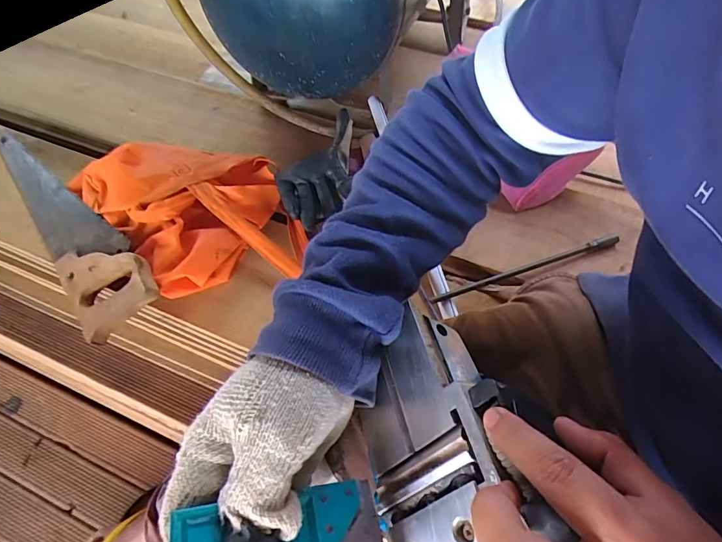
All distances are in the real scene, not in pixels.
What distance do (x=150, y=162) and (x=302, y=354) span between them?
1.707ft

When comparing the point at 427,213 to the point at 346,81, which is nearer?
the point at 427,213

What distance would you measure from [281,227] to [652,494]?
0.563 metres

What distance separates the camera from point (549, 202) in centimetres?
62.2

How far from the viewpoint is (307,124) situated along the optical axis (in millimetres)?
653

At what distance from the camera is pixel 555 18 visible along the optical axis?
0.246 meters

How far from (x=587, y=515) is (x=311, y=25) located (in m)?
0.654

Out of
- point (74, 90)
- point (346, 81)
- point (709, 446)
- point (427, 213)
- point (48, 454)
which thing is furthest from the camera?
point (74, 90)

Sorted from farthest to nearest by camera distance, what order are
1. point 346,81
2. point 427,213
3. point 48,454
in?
1. point 48,454
2. point 346,81
3. point 427,213

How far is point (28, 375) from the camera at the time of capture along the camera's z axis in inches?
34.50

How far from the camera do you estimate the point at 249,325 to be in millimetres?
563

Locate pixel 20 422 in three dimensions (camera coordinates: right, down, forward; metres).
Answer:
(-0.600, 0.268, 0.827)

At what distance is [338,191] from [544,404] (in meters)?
0.405

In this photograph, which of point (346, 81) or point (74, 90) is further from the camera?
point (74, 90)

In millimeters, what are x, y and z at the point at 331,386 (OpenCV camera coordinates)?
(-16, 65, 251)

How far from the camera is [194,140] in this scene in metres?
0.775

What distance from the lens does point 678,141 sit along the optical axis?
20.6 cm

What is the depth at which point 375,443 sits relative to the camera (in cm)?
29.4

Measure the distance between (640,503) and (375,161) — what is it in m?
0.255

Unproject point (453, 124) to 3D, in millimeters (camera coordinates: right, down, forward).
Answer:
(68, -107, 312)

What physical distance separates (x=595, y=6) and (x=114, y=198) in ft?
2.003

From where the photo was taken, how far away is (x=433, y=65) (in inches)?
43.78

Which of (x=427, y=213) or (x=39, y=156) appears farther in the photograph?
(x=39, y=156)
